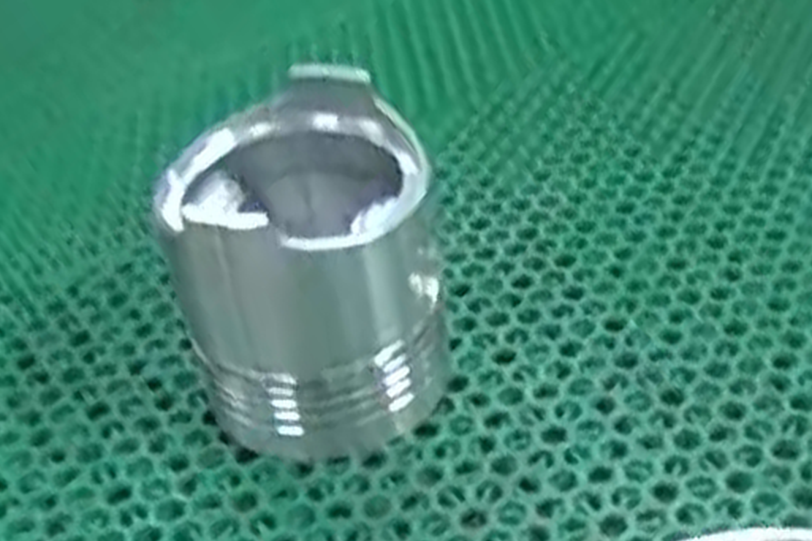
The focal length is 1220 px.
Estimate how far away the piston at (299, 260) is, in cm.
40.7
